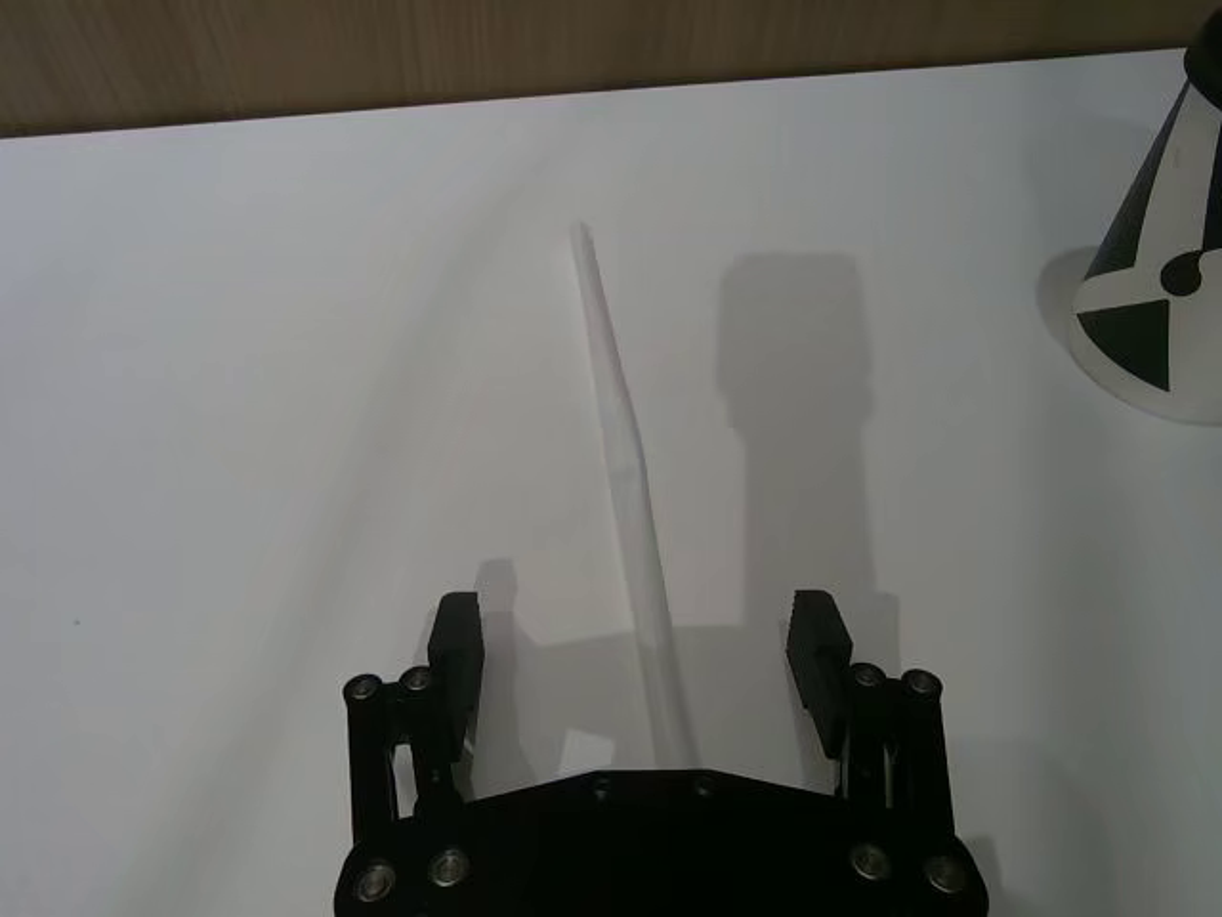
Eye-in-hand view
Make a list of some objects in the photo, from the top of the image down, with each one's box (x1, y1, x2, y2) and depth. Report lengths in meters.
black and white cone: [1069, 13, 1222, 424], 0.220 m
white paper stick: [571, 224, 697, 768], 0.222 m

